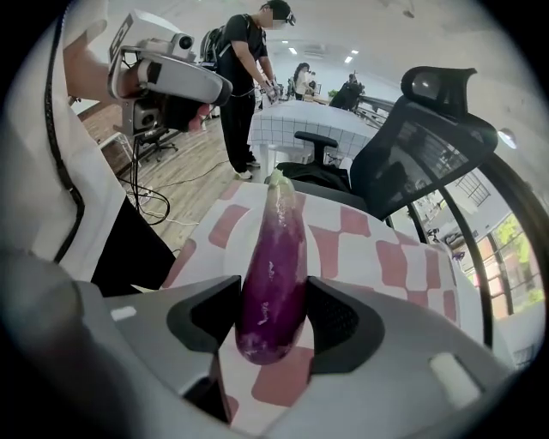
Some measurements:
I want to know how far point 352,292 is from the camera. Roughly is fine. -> Approximately 6 centimeters.
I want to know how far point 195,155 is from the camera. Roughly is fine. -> Approximately 183 centimeters.
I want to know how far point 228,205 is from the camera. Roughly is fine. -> Approximately 24 centimeters.
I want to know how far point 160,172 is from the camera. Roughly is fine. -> Approximately 154 centimeters.
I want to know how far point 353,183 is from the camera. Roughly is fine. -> Approximately 57 centimeters.
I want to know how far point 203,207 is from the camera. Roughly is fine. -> Approximately 118 centimeters.
